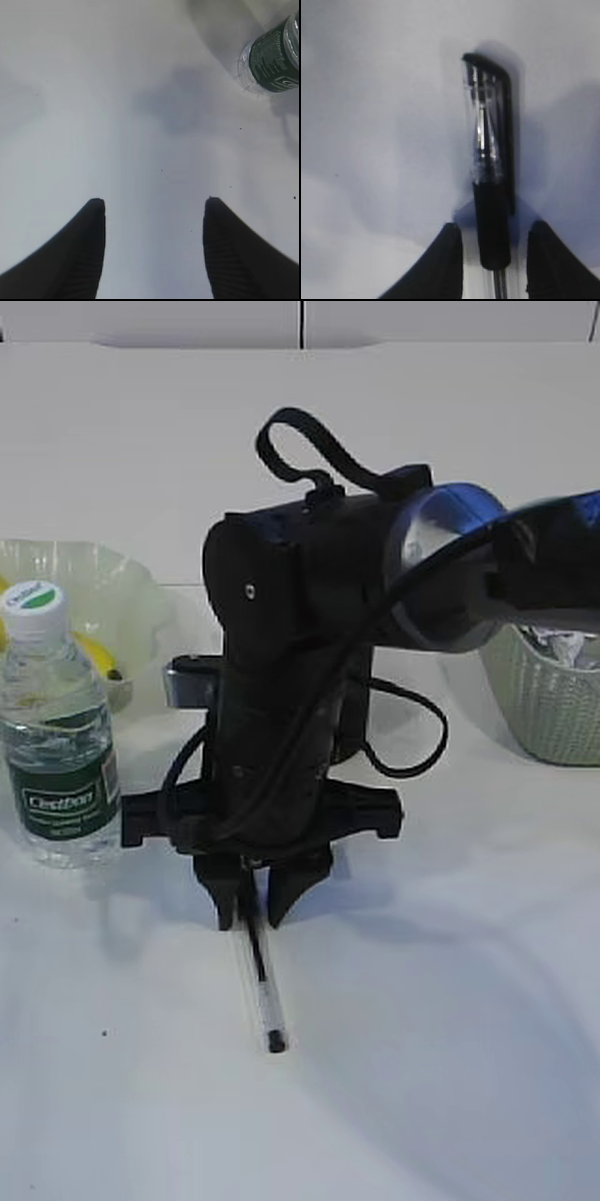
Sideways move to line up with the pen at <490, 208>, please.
left: 0.1 centimeters
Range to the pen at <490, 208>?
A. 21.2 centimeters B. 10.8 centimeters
B
